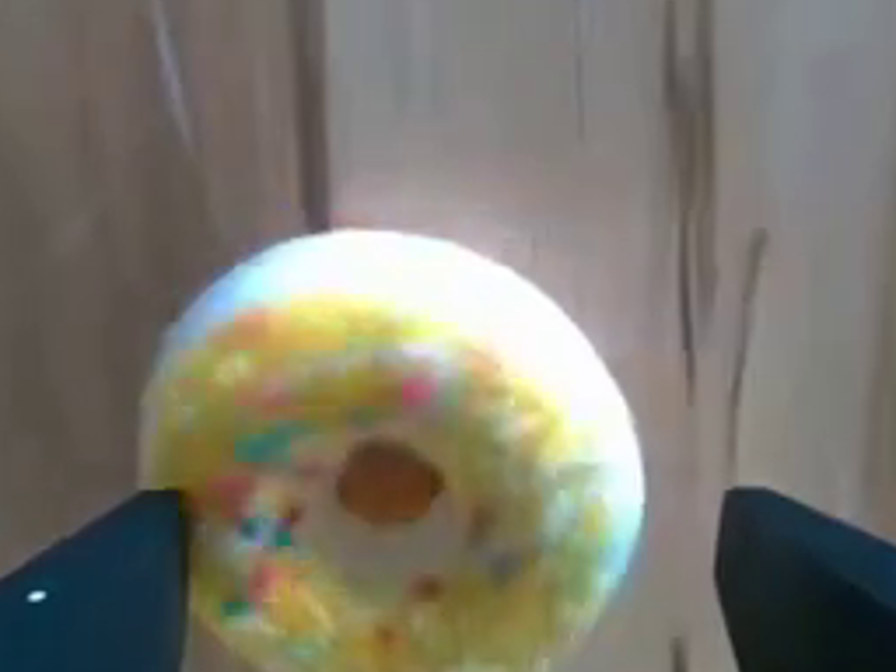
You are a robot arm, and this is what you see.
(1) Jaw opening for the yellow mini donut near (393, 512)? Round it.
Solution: About 0.05 meters.
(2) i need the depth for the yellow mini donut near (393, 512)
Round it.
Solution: About 0.11 meters.
